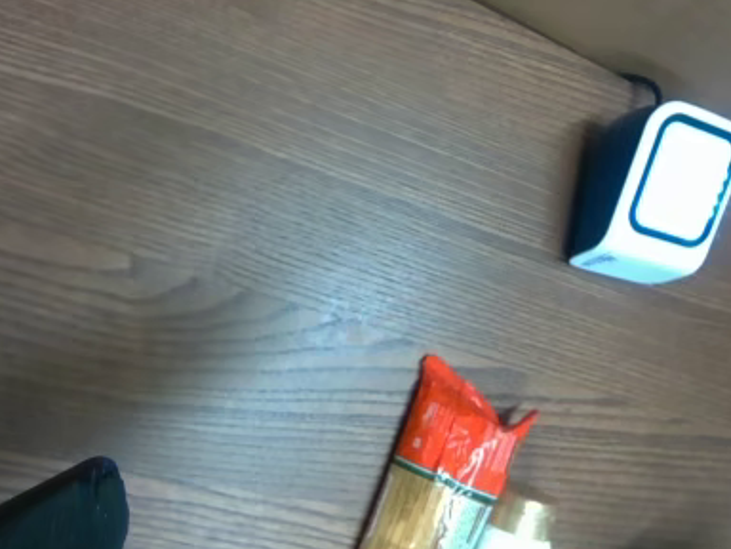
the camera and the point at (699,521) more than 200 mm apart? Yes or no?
yes
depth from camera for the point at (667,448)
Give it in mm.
487 mm
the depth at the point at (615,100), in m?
0.489 m
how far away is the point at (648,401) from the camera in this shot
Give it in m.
0.484 m
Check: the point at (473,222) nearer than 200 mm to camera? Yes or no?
no
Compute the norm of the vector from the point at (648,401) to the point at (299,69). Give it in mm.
372 mm
